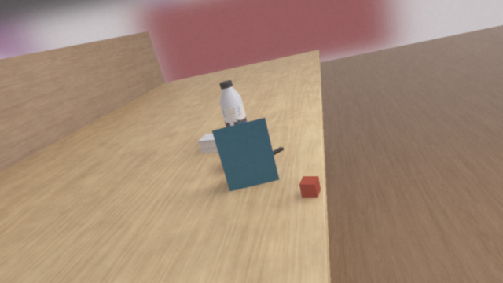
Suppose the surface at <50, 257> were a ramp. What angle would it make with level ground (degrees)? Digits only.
0
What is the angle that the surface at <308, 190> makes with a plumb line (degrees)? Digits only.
0
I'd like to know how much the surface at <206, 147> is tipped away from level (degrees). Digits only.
90
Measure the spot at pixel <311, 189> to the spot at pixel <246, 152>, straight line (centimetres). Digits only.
12.8
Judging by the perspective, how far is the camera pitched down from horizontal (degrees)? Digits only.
21
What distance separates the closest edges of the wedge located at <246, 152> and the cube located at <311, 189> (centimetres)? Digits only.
6.3
